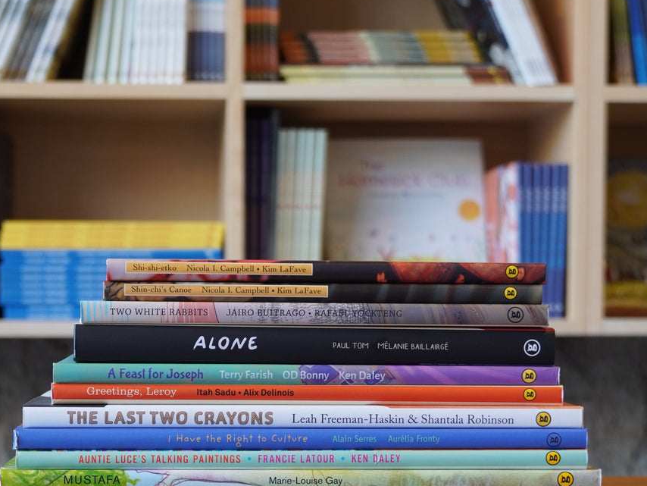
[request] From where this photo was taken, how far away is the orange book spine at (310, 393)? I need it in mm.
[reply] 575 mm
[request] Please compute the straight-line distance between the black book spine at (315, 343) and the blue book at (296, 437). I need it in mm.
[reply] 45 mm
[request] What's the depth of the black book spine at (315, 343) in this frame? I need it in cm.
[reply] 57.5 cm
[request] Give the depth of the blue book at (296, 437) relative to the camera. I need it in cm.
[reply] 56.6 cm
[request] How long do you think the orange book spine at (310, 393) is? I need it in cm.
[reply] 23.7 cm
